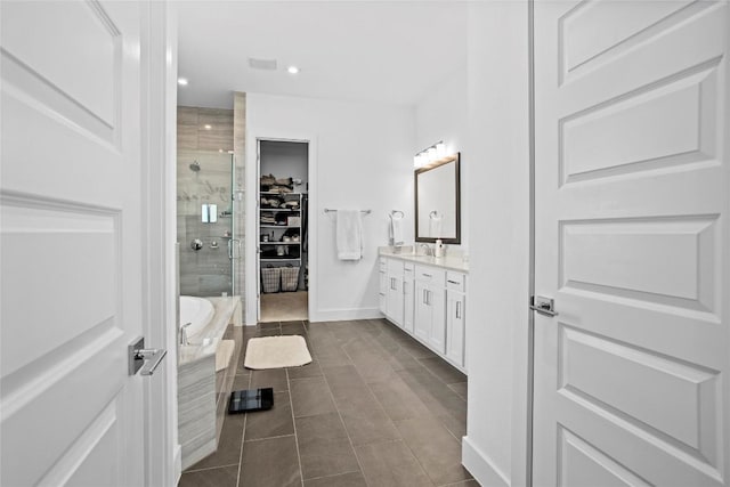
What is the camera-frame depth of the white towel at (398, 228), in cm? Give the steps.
Opposite edges: (396, 211), (397, 245)
True span across the view ≈ 43.9 cm
Span in pixels = √((397 − 396)² + (245 − 211)²) = 34 px
Focal length ≈ 380 px
Depth = focal length × true span / span in pixels = 380 × 43.9 / 34 = 490.6 cm
